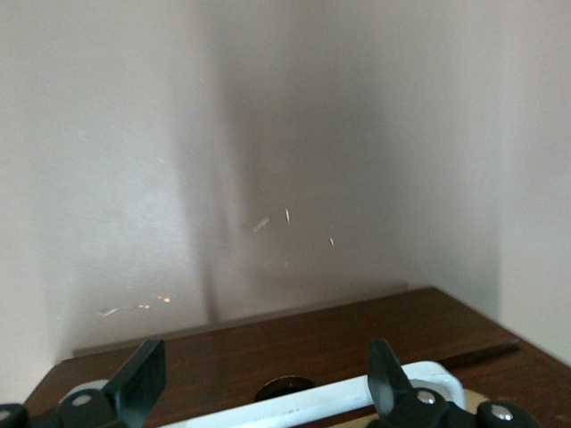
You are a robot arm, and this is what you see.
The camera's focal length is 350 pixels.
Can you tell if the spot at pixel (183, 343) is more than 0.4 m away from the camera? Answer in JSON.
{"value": false}
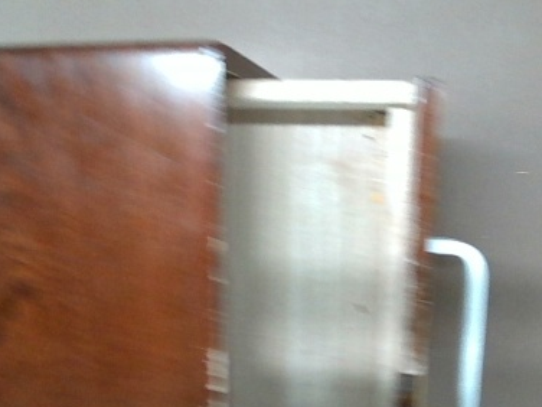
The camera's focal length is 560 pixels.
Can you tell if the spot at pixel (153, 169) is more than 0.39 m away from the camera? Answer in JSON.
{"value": false}
